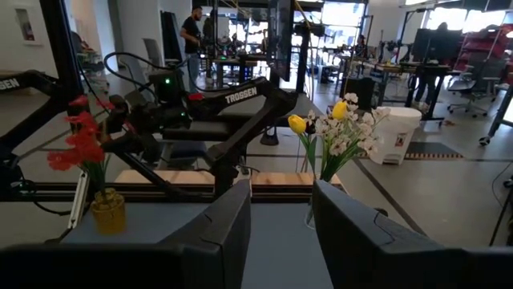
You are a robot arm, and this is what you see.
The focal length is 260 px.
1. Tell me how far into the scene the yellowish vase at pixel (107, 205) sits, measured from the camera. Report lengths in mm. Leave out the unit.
611
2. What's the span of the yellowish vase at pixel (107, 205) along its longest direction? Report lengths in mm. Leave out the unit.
109
